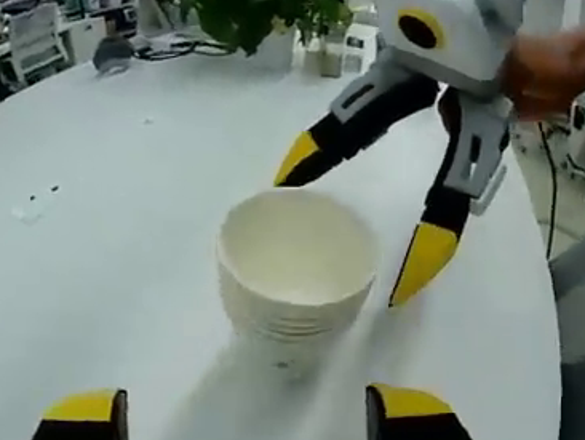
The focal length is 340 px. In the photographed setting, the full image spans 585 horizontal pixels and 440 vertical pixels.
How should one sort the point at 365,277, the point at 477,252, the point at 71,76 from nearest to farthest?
1. the point at 365,277
2. the point at 477,252
3. the point at 71,76

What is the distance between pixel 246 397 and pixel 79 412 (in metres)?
0.152

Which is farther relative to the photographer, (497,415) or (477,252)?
(477,252)

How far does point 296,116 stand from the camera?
548 millimetres

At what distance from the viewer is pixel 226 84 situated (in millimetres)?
660

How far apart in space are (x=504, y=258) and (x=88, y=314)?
429mm

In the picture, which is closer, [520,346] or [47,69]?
[520,346]

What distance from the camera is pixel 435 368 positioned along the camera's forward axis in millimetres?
235

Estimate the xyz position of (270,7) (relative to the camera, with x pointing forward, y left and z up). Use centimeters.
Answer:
(60.5, 2.9, 44.1)

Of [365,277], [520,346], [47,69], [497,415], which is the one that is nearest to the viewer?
[365,277]

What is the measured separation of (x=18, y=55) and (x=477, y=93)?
9.906 feet

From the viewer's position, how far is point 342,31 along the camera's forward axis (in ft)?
2.265

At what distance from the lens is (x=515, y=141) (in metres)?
2.937

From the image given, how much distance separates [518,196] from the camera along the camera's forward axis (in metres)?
0.446

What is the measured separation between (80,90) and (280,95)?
1.567 feet

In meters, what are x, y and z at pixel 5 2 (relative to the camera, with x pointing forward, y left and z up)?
(2.719, 3.862, 3.235)

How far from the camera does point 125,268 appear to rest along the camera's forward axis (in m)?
0.279

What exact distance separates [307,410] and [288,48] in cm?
74.9

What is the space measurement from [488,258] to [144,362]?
0.355 m

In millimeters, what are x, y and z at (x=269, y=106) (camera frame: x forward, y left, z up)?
(572, 37, 199)

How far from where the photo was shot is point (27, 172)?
15.07 inches

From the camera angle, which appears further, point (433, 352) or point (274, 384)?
point (433, 352)

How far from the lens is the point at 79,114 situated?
21.06 inches
